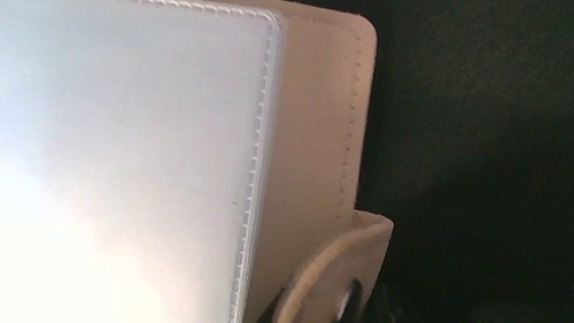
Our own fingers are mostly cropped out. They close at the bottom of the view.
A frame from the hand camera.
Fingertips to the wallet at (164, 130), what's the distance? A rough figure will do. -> Around 5 cm.
